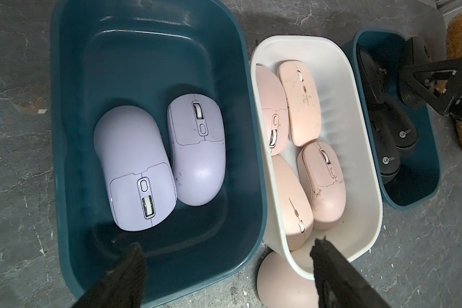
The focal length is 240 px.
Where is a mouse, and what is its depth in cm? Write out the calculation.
Pixel: (127, 142)
Endpoints: (119, 106), (151, 227)
Apparent size = sqrt((151 - 119)^2 + (227 - 106)^2) = 125 px
Real size: about 11.0 cm
Depth = focal length * real size / apparent size = 240 * 11.0 / 125 = 21.1 cm
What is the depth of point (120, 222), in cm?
21.5
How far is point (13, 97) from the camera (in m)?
0.214
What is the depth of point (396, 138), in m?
0.359
